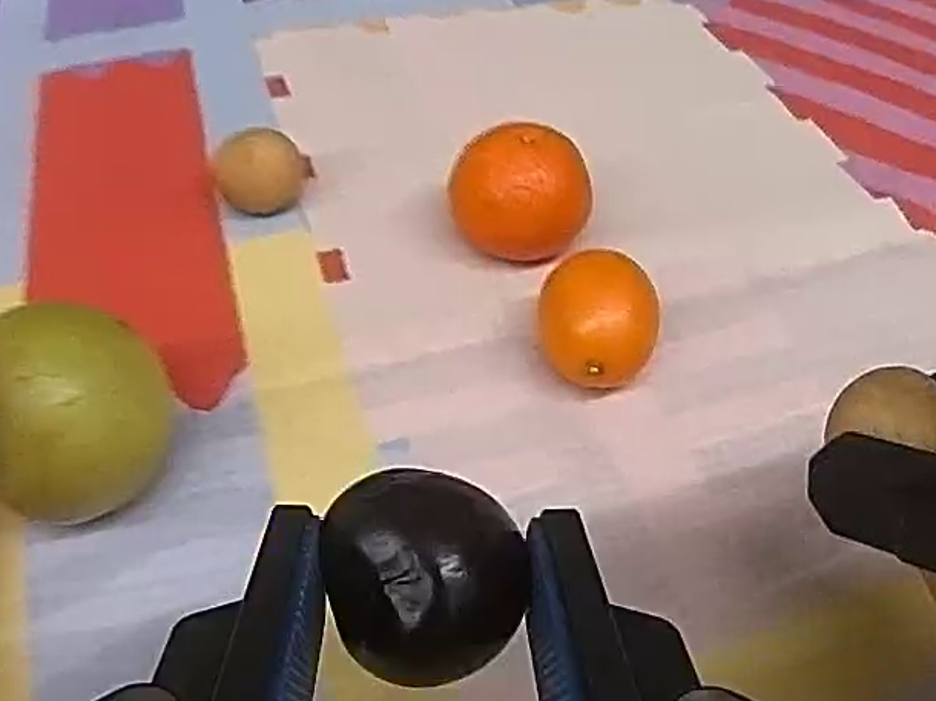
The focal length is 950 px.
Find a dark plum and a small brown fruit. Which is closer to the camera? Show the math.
Dark plum: pixel (424, 594), depth ~ 10.8 cm
Small brown fruit: pixel (260, 172), depth ~ 26.8 cm
Depths: 10.8 < 26.8
Closer to the camera: dark plum
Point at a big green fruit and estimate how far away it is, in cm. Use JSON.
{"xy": [68, 414], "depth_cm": 17.6}
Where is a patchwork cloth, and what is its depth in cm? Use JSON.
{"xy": [743, 115], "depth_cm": 32.8}
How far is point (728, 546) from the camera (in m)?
0.201
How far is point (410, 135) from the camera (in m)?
0.310
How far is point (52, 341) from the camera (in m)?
0.181
